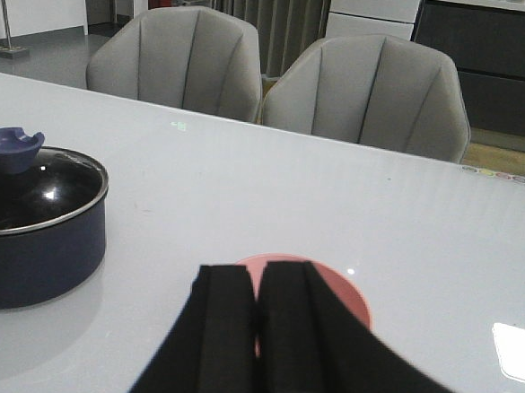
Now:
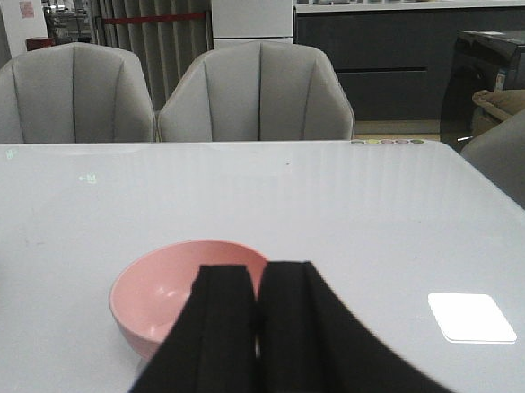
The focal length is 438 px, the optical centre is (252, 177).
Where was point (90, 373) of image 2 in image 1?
hidden
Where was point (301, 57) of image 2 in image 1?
[425, 62]
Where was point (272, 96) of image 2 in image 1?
[384, 96]
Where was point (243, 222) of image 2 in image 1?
[335, 235]
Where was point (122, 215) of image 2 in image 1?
[221, 199]
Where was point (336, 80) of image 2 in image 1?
[458, 92]
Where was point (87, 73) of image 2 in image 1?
[206, 39]
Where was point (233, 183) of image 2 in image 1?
[330, 188]
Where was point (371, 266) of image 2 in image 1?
[462, 321]
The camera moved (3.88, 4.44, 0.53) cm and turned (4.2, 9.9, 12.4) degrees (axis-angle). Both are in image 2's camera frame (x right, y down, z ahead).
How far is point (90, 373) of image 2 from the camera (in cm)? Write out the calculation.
Match in image 1: hidden, so can't triangulate
Estimated depth ≈ 35.2 cm
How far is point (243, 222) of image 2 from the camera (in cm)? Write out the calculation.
Match in image 1: (335, 235)
Lens distortion: small
Corrected for the turn = (335, 235) rotated by (-4.2, -9.9, -12.4) degrees = (273, 255)
Disparity in y = 255 - 222 = 33 px
Pixels from centre = 255 - 177 = 78 px
Depth = (focal length · move down - pixels from centre · move ahead) / disparity = (438 · 4.44 - 78 · 0.53) / 33 = (1944.72 - 41.34) / 33 = 1903.38 / 33 = 57.7 cm
